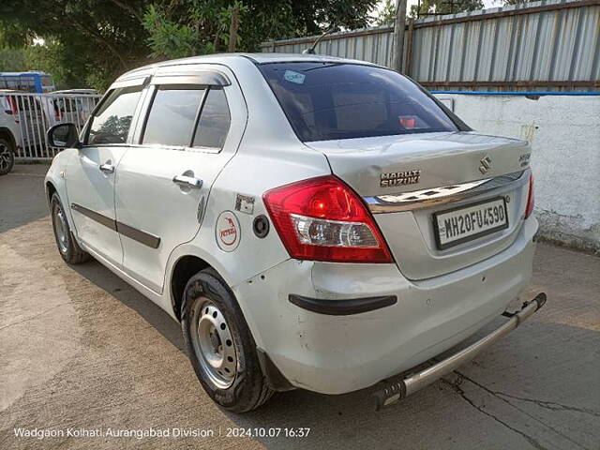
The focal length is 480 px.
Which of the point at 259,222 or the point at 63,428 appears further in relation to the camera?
the point at 63,428

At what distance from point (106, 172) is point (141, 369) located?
1344 mm

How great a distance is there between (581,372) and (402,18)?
5295 mm

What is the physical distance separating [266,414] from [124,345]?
1233mm

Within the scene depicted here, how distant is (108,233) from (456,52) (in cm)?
504

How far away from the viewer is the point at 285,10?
32.0 ft

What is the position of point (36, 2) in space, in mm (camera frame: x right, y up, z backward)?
(-7348, 6199, -13500)

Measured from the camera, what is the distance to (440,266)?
2.07 meters

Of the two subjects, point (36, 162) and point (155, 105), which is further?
point (36, 162)

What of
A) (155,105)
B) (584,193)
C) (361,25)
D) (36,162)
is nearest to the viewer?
(155,105)

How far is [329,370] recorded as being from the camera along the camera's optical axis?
1.90m

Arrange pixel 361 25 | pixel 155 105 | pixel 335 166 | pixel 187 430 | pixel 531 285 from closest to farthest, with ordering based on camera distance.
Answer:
pixel 335 166
pixel 187 430
pixel 155 105
pixel 531 285
pixel 361 25

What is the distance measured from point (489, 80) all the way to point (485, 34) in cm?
56

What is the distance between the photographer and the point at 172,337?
331 centimetres

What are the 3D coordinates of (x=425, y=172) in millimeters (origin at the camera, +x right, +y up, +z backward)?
(515, 214, -1996)

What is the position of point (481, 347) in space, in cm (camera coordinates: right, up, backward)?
(85, -57, -228)

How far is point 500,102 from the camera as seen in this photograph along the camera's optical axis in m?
5.55

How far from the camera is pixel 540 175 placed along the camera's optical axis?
210 inches

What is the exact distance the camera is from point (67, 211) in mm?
4207

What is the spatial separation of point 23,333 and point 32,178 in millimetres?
7202

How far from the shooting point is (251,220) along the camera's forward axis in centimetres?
205

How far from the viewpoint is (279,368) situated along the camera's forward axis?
2057 millimetres

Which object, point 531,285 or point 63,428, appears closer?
point 63,428
